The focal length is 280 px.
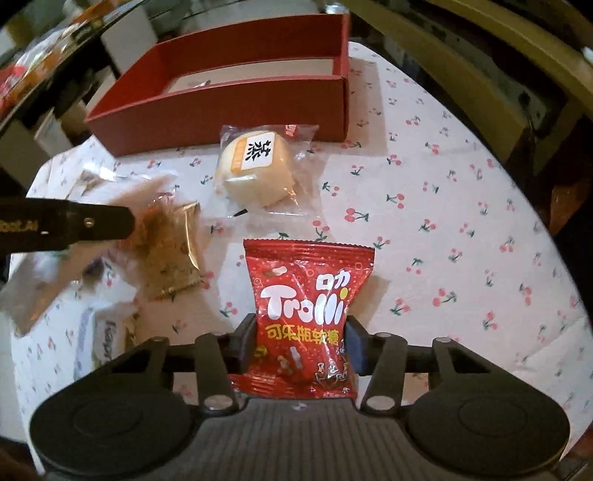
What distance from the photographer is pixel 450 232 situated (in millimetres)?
186

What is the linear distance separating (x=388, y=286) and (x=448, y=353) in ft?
0.336

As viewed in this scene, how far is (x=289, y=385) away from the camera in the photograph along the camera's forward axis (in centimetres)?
13.3

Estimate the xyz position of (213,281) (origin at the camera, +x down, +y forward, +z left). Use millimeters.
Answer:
(18, 192, 61)

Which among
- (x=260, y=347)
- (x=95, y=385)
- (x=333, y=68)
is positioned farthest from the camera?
(x=333, y=68)

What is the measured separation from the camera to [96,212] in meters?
0.100

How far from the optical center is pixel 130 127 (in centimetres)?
22.8

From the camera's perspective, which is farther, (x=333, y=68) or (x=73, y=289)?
(x=333, y=68)

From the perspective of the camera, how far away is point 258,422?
50 mm

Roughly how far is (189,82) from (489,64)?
1.323 ft

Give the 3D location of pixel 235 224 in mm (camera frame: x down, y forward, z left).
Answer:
(-25, 209, 49)

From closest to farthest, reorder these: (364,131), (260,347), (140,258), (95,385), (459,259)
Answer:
(95,385), (260,347), (459,259), (140,258), (364,131)

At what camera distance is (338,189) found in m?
0.211

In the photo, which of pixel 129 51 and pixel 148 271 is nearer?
pixel 148 271

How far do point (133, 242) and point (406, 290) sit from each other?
0.206 meters

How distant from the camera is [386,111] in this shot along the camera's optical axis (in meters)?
0.246

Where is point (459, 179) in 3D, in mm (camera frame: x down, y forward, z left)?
(-67, 204, -140)

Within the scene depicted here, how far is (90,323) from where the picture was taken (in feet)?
0.561

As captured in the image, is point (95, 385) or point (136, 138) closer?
point (95, 385)

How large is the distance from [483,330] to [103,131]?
40.4 cm

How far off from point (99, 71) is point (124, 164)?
830 millimetres

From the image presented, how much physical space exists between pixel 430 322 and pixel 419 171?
0.414ft

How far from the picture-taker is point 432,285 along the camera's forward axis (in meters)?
0.172
